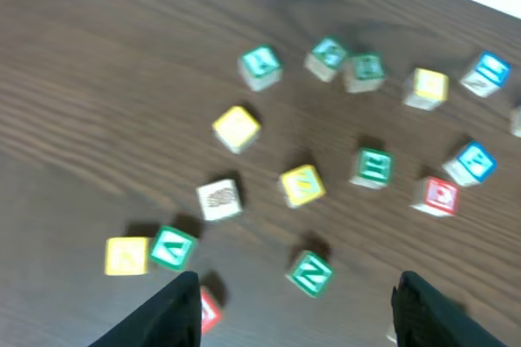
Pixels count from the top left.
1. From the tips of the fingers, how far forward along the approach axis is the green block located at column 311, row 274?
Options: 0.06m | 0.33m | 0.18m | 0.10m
0.18m
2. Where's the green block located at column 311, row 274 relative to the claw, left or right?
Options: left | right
right
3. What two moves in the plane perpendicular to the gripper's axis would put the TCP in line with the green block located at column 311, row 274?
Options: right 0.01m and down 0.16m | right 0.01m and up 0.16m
right 0.01m and down 0.16m
